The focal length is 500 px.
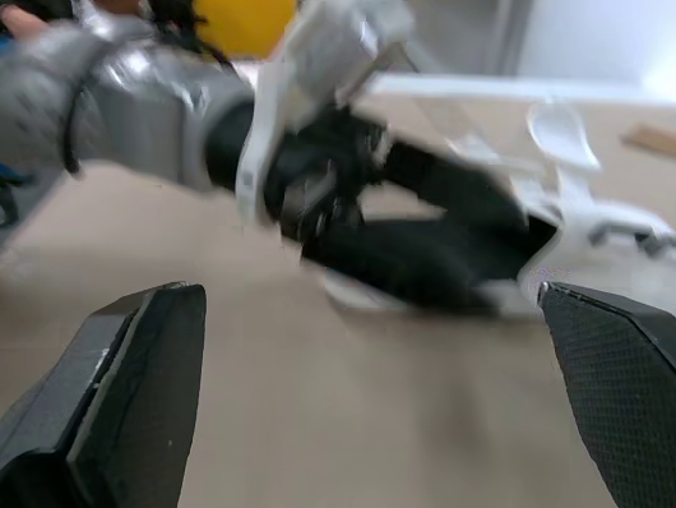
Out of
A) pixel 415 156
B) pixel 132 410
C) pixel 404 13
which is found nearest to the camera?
pixel 132 410

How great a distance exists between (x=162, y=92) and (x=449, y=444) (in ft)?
0.679

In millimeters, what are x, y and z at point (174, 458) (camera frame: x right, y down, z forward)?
(-25, 31, 75)

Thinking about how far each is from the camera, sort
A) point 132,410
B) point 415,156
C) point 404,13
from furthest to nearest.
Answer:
point 415,156, point 404,13, point 132,410

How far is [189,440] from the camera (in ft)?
0.275

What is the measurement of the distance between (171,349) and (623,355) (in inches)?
2.72

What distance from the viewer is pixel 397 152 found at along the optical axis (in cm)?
25.6

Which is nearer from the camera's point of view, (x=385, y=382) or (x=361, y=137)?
(x=361, y=137)

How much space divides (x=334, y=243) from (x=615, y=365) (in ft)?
0.405

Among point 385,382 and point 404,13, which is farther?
point 385,382

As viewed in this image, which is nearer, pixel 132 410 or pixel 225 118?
pixel 132 410

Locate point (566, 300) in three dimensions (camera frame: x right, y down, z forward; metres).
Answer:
(0.043, 0.009, 0.094)

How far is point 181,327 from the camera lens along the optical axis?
0.082 m

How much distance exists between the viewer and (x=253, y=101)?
0.748 ft

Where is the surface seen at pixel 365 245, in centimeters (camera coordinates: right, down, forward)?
(1.0, -0.3, 19.0)

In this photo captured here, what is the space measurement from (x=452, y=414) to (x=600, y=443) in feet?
0.569

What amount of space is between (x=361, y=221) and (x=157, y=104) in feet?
0.347

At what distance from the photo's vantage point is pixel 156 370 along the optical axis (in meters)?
0.070

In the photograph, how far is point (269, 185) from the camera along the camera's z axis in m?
0.210

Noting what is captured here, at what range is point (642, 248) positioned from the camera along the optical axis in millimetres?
266

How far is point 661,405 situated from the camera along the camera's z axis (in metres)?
0.068

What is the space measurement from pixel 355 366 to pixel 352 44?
6.32 inches

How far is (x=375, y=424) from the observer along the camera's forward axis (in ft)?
0.780
